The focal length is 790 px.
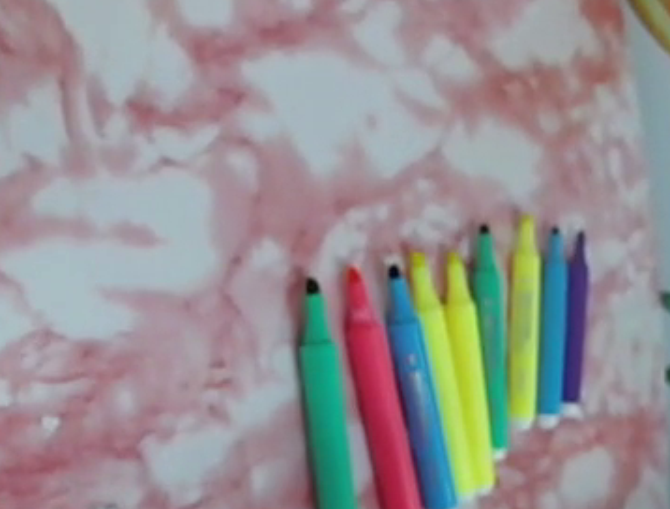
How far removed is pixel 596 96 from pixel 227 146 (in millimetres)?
376

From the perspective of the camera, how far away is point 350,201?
349 mm

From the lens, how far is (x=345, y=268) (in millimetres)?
343

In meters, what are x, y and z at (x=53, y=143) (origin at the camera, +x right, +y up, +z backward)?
(-0.090, 0.036, -0.243)

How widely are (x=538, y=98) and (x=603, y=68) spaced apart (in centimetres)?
13.7

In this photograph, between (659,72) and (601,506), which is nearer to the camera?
(601,506)

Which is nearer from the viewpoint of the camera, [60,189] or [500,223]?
[60,189]

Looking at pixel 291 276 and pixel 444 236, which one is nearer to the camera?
pixel 291 276

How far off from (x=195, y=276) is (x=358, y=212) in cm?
9.6

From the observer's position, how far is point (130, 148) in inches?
10.43

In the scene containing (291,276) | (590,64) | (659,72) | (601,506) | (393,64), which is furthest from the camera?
(659,72)

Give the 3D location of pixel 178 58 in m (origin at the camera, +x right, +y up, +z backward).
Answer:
(-0.058, 0.072, -0.285)

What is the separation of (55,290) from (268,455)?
108 millimetres

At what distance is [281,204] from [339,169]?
0.133 ft

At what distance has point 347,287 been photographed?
0.340 meters

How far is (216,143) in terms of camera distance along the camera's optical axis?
29.5 centimetres

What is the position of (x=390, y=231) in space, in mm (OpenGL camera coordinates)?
(25, 11, -368)

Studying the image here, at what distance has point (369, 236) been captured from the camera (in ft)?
1.170

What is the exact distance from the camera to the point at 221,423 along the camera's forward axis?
0.925 ft

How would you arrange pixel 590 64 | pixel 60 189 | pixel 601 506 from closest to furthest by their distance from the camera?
pixel 60 189 → pixel 601 506 → pixel 590 64

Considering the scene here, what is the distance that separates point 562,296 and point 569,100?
0.155 m

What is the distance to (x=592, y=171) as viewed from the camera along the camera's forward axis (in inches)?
21.79

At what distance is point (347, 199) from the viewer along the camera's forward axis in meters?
0.347
